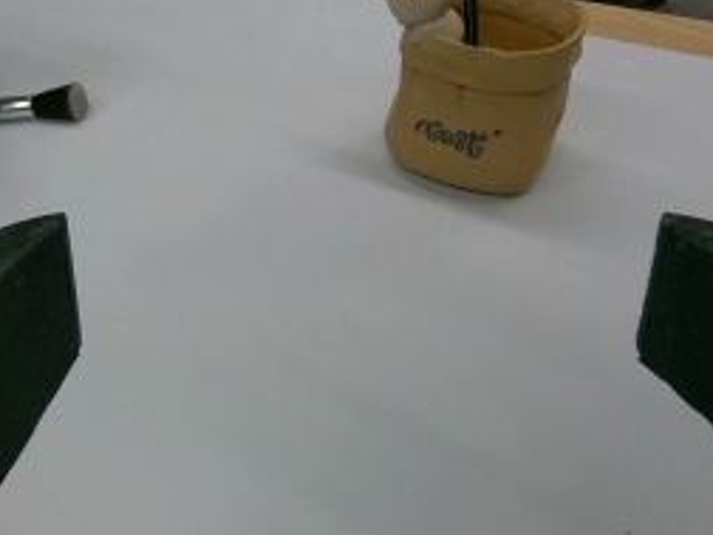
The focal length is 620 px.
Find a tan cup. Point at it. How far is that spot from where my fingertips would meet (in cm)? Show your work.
Where the fingertips would meet: at (350, 233), depth ≈ 11.2 cm
Tan cup: at (479, 100), depth ≈ 25.7 cm
Forward = object depth − fingertip depth = 25.7 − 11.2 = 14.5 cm
Right of the fingertips ≈ 6.6 cm
Down from the fingertips ≈ -4.7 cm
Distance = √(forward² + right² + down²) = √(14.5² + 6.6² + (-4.7)²) = 16.6 cm
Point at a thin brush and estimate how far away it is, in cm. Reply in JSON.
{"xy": [55, 106], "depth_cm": 36.6}
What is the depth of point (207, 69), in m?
0.408
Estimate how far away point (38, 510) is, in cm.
19.7
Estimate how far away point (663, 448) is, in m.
0.195
